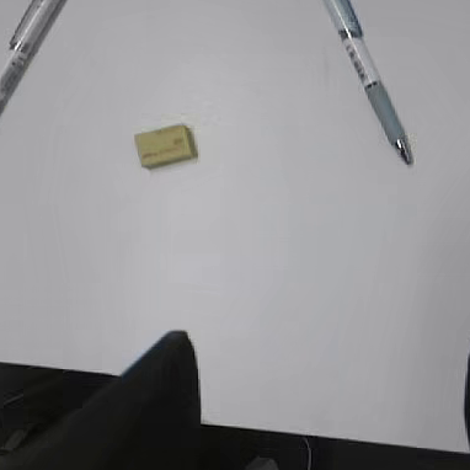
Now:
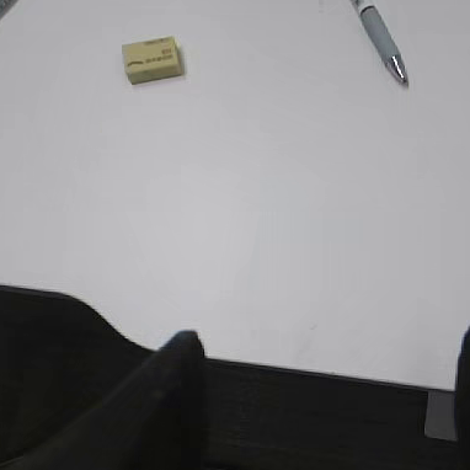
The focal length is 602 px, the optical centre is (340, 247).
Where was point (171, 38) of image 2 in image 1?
[182, 126]
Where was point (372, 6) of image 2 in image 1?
[377, 82]
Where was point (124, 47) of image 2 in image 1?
[137, 137]
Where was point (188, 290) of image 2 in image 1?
[221, 373]
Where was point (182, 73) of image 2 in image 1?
[194, 155]
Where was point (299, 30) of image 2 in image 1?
[305, 103]
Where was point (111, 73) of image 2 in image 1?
[124, 159]
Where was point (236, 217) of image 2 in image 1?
[257, 303]
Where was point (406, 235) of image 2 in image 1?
[410, 317]
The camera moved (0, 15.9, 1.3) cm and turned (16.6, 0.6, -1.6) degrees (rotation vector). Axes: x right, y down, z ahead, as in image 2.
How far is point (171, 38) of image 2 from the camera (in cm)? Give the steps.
Match in image 1: (182, 126)
Lens distortion: small
Without the rotation = (182, 126) rotated by (-16.6, -0.6, 1.6) degrees = (179, 298)
Shift in y = 298 - 38 = 260 px
Pixels from centre = 298 - 247 = 51 px
Depth = (focal length * move down - pixels from centre * move ahead) / shift = (602 * 15.9 - 51 * 1.3) / 260 = (9571.8 - 66.3) / 260 = 9505.5 / 260 = 36.6 cm
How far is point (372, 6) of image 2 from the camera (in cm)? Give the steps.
Match in image 1: (377, 82)
Lens distortion: small
Without the rotation = (377, 82) rotated by (-16.6, -0.6, 1.6) degrees = (371, 261)
Shift in y = 261 - 6 = 255 px
Pixels from centre = 261 - 247 = 14 px
Depth = (focal length * move down - pixels from centre * move ahead) / shift = (602 * 15.9 - 14 * 1.3) / 255 = (9571.8 - 18.2) / 255 = 9553.6 / 255 = 37.5 cm
